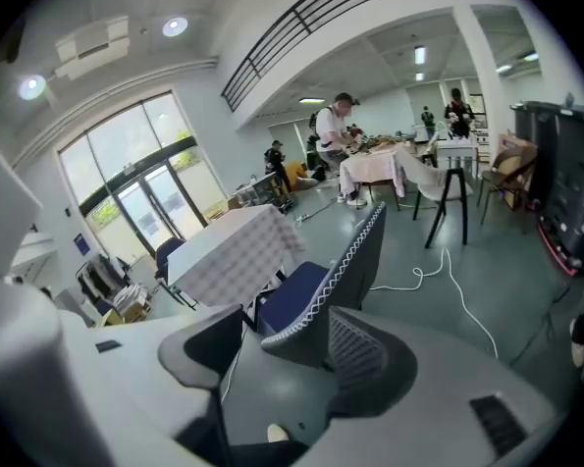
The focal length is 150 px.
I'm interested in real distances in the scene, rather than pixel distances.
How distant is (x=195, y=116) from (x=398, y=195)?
202.84 inches

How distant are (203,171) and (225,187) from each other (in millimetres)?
843

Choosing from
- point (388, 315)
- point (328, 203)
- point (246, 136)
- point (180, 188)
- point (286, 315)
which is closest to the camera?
point (286, 315)

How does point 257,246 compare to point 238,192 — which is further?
point 238,192

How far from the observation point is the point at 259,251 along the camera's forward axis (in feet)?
2.832

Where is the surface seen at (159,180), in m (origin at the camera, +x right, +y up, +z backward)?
(-3.542, 1.467, -3.032)

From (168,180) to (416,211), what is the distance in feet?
16.904

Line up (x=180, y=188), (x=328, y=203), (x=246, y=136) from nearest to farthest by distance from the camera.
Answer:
1. (x=328, y=203)
2. (x=180, y=188)
3. (x=246, y=136)

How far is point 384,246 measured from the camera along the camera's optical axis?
1.189 metres

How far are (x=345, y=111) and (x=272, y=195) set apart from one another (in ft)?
8.240

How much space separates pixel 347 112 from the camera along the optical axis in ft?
4.958

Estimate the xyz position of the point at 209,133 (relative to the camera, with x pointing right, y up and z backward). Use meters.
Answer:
(-2.348, 2.894, -3.462)

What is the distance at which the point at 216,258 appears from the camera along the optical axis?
67.1cm

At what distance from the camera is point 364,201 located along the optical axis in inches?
76.45

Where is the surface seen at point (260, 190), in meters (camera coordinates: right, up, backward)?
(-0.721, 0.990, -3.301)

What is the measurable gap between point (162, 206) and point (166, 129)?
223.6cm

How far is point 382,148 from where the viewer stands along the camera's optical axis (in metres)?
1.407

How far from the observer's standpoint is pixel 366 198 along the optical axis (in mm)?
2053

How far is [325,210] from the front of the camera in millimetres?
2347

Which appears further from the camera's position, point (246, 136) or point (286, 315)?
point (246, 136)

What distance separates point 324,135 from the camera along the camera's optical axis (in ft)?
5.338

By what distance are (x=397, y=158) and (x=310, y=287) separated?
4.831ft
